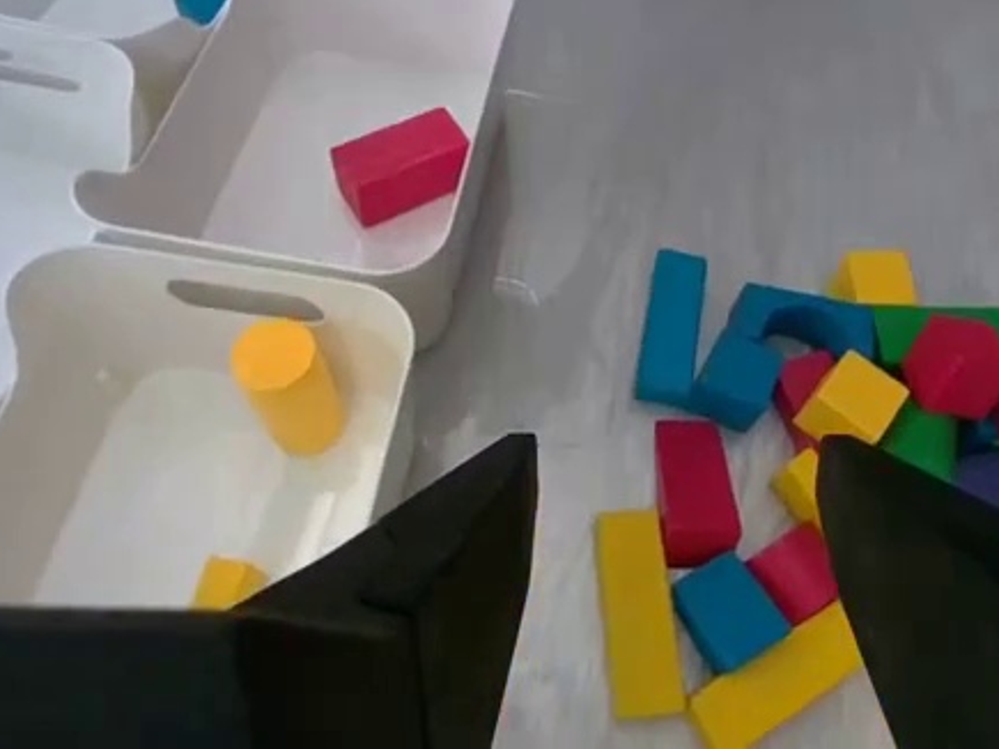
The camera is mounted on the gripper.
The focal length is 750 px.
Operator: If the red block located at (400, 166) and the yellow block located at (644, 667) were swept rightward together in the camera's view, which of the red block located at (400, 166) or the yellow block located at (644, 667) would be at the back, liable to be bumped from behind?
Robot: the red block
Operator: On a mirror-reversed display of this view, which side of the red block located at (400, 166) would the yellow block located at (644, 667) show up on, right or left?
Robot: left
Operator: Which side of the photo is the blue block located at (736, 623) on, left or right?
Robot: right
